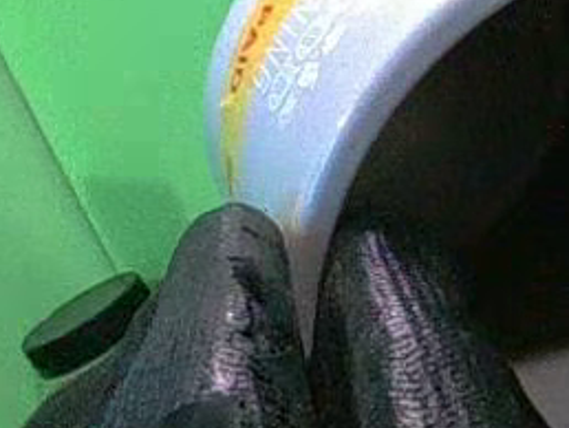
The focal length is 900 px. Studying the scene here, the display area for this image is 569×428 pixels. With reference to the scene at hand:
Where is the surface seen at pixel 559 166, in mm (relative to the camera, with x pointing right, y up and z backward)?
(49, 9, -165)

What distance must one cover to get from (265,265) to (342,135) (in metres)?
0.016

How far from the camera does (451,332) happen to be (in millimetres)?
72

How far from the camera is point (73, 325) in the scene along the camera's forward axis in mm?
590

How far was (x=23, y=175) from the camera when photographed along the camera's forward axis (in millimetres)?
683

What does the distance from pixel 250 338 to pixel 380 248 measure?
0.071 feet

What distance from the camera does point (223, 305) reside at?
0.070 metres

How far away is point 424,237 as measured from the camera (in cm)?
8.7

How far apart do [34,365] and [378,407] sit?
58.1 centimetres

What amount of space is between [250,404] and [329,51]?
0.166 feet

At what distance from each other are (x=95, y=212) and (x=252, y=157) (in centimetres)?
58.8

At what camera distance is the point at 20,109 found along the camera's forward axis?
2.243 feet

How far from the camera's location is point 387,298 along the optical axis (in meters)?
0.077

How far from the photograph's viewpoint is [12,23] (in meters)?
0.634

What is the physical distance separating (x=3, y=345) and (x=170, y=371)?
64.0 cm

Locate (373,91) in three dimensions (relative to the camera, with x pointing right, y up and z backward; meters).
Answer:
(0.008, 0.012, -0.085)

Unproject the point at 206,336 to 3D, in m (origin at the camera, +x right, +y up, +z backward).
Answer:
(-0.006, -0.009, -0.067)

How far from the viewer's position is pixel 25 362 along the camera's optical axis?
26.48 inches
